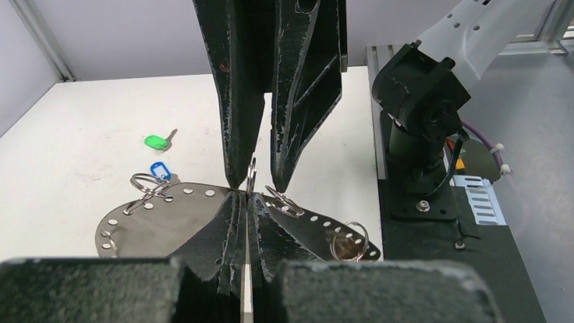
Starting at the middle of the photo, does the path to the blue tag at (160, 171) head away from or towards the right border?

Away from.

Suppose the image were accidentally flipped top-to-bottom. On which side of centre would the blue tag at (160, 171) then be, left or right?

Left.

To put the green-tagged key at (157, 143) dead centre, is aiming the camera a bit more to the left the correct fix?

Yes.

